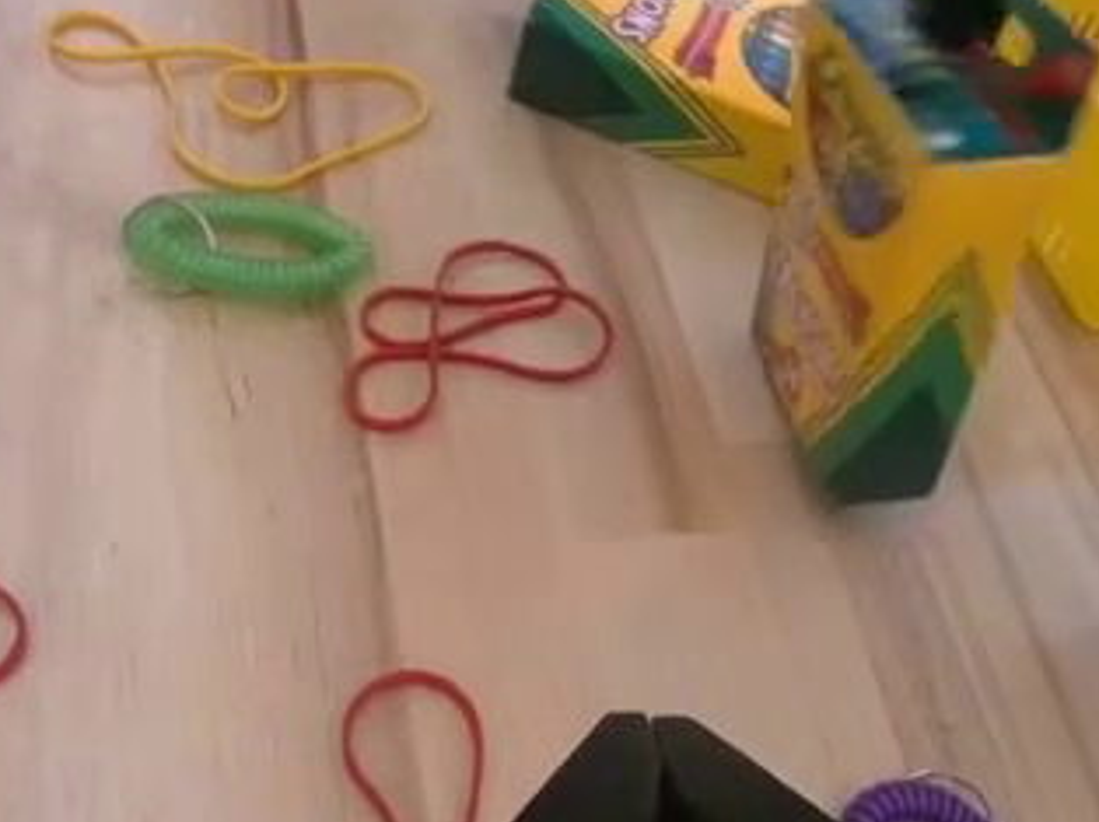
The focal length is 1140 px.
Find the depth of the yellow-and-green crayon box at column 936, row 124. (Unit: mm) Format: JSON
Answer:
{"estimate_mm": 220}
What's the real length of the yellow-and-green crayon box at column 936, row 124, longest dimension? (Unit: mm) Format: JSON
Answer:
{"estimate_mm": 105}
